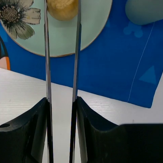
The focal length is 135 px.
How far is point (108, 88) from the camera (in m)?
0.254
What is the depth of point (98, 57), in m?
0.244
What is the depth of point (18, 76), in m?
0.259
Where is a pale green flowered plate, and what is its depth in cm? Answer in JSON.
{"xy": [94, 31], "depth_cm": 22.4}
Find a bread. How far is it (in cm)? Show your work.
Position in the image: (61, 8)
Edge pixels: (47, 10), (77, 10)
Apparent span = 77 − 47 = 30 px
Physical span ≈ 4.6 cm
Depth = focal length × physical span / apparent span = 135 × 4.6 / 30 = 20.7 cm
